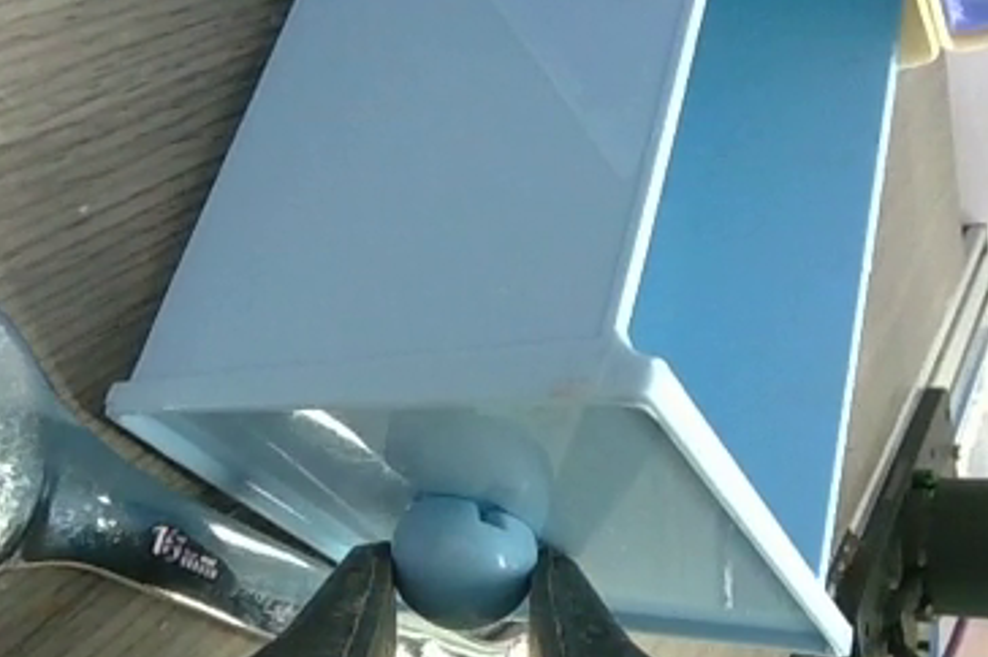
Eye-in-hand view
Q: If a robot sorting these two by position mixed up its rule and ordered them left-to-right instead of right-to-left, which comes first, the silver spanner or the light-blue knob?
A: the silver spanner
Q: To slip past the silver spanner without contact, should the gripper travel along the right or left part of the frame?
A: right
